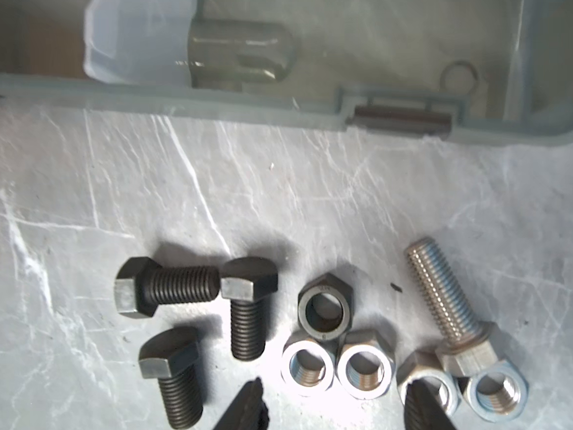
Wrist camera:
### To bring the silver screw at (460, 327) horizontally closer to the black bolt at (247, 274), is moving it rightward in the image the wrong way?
yes

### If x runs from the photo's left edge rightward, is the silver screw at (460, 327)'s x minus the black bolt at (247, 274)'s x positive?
yes

